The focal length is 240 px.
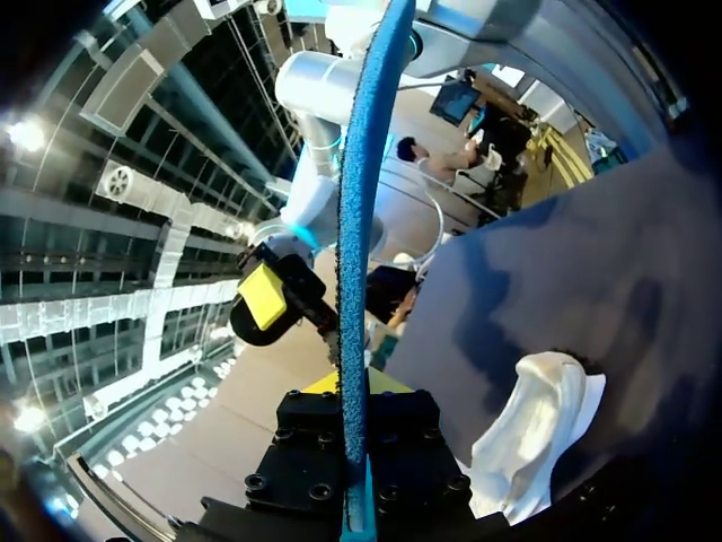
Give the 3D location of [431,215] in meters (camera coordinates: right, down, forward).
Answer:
(0.689, -0.586, 2.139)

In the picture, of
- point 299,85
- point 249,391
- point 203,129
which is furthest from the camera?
point 203,129

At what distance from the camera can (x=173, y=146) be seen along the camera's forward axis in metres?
3.329

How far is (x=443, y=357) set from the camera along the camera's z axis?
56.3 cm

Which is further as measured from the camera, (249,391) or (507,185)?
(249,391)

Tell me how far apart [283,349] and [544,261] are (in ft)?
8.521

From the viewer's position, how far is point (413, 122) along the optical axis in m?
2.065

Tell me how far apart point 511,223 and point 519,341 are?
12.14 inches

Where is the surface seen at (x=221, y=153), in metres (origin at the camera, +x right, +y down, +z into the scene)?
(-3.563, -3.220, 4.850)

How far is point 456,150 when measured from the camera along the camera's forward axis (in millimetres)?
2088

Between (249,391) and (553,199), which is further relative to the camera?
(249,391)

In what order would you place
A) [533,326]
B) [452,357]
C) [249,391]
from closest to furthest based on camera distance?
[533,326] → [452,357] → [249,391]

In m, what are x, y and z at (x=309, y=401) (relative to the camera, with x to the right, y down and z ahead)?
(-0.016, 0.040, 0.068)

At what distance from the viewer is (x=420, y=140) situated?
2.066 meters

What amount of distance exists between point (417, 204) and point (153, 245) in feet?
18.531

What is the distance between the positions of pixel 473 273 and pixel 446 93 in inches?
85.33

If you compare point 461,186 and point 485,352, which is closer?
point 485,352

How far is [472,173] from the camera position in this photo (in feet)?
5.467

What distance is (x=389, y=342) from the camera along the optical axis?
215.4cm

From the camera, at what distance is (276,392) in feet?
7.447

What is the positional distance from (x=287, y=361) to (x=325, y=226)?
2.493 metres

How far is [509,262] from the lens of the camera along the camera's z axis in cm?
45.1

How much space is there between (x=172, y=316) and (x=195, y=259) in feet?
5.907
